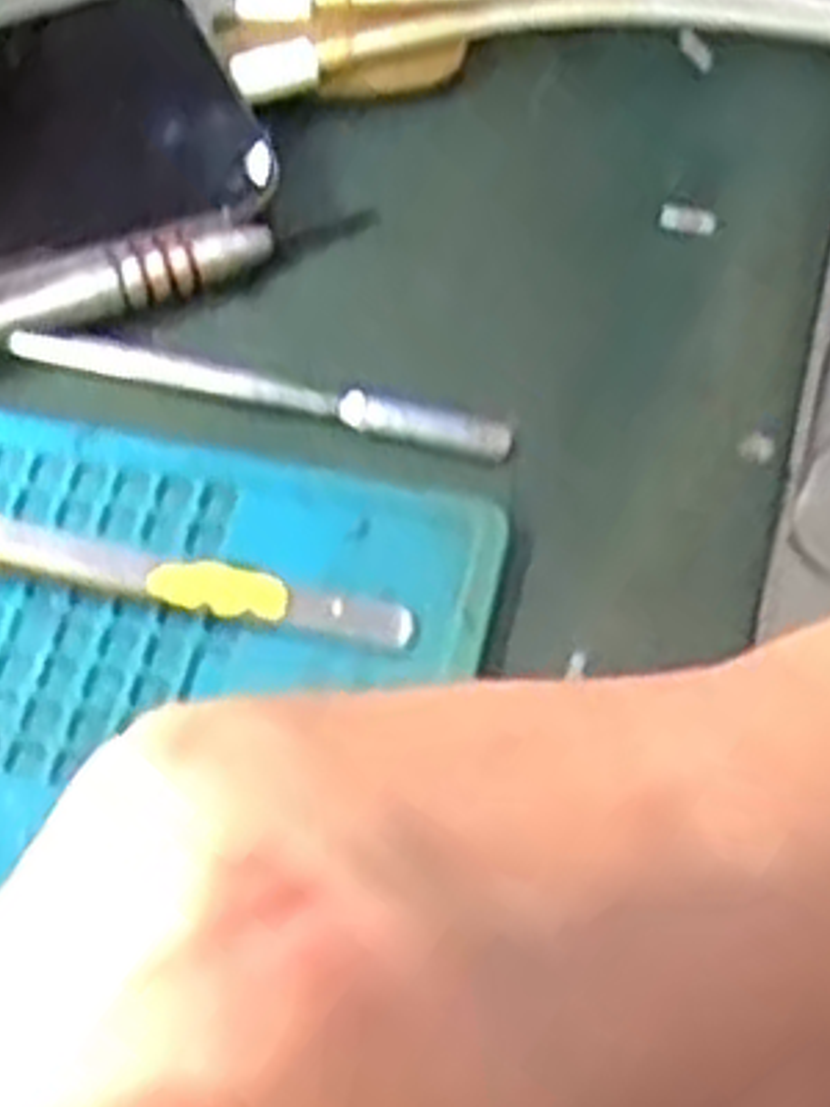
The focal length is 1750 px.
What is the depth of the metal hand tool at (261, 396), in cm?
31.9
